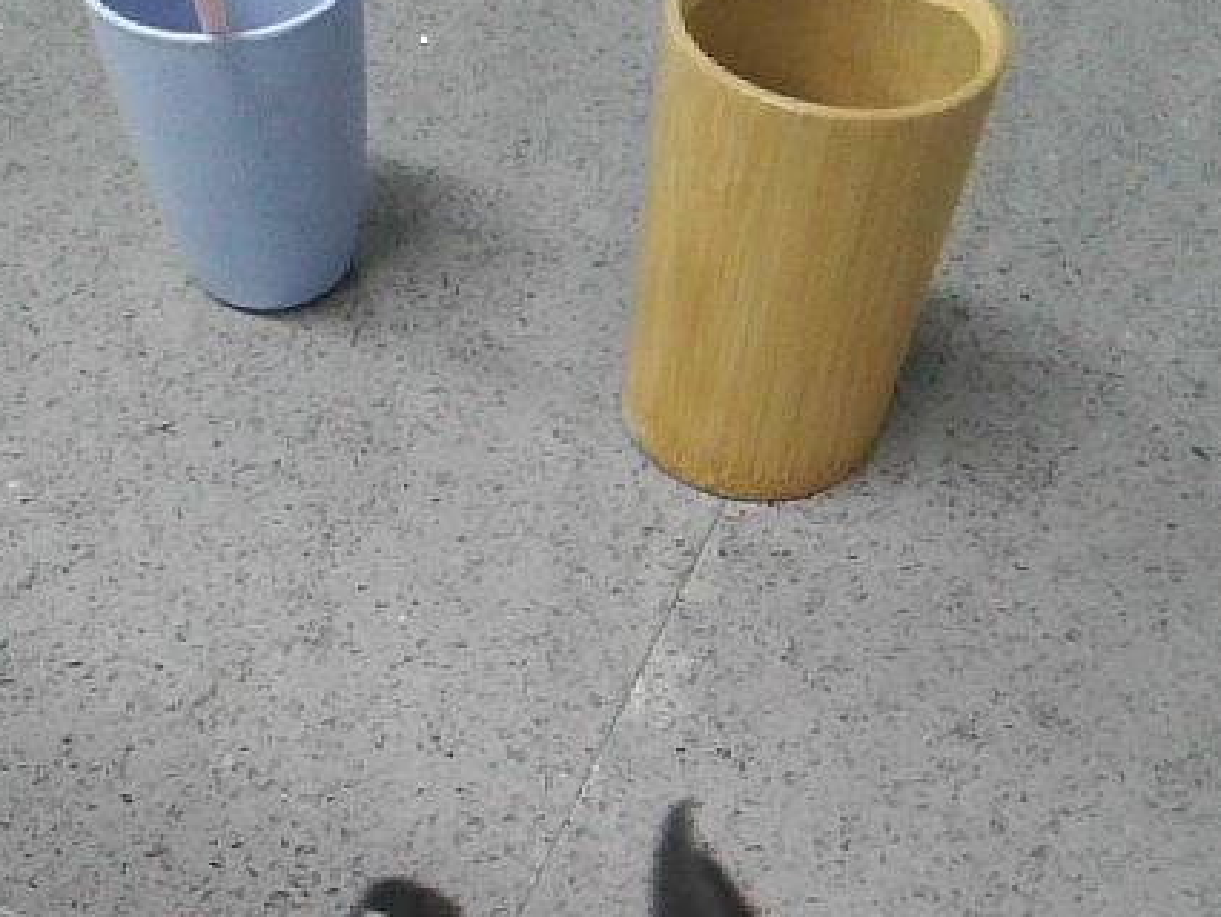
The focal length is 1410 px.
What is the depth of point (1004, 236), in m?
0.494
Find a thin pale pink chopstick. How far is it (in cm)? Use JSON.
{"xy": [216, 4], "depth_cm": 35.9}
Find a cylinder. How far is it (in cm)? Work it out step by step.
Location: (826, 61)
Endpoints: (645, 201), (945, 232)
Apparent size = √((945 − 645)² + (232 − 201)²) = 302 px
Actual size ≈ 7.5 cm
Depth = focal length × actual size ÷ apparent size = 1410 × 7.5 ÷ 302 = 35.0 cm
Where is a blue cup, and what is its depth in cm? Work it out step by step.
Location: (247, 118)
Endpoints: (124, 121), (362, 121)
Apparent size = 362 − 124 = 238 px
Actual size ≈ 6.8 cm
Depth = focal length × actual size ÷ apparent size = 1410 × 6.8 ÷ 238 = 40.3 cm
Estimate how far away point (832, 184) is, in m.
0.325
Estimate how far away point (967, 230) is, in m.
0.496
